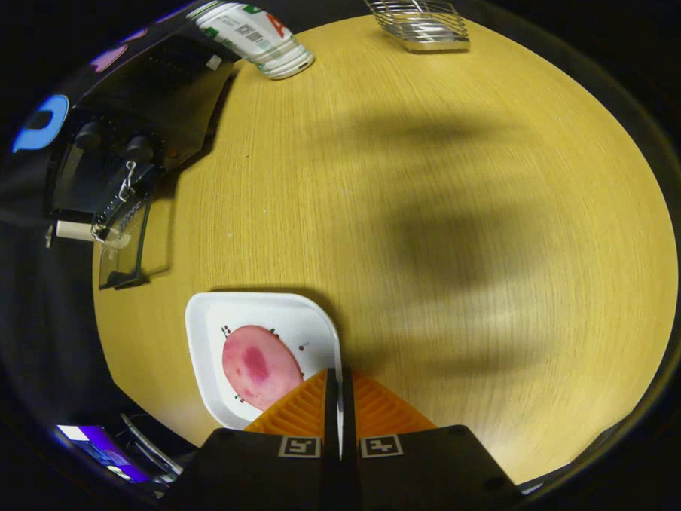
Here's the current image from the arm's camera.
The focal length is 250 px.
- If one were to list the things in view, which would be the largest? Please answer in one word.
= Table
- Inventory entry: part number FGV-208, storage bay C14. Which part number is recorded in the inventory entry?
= FGV-208
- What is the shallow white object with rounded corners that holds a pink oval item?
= A white tray
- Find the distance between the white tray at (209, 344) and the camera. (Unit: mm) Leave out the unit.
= 188
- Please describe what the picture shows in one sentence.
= A gripper with orange fingers is positioned over a wooden table holding a white tray with a pink oval item, a white cylindrical container, a metal wire rack and a black appliance with an open door.
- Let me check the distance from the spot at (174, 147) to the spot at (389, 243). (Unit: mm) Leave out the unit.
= 246
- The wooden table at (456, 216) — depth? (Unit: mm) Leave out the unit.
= 135
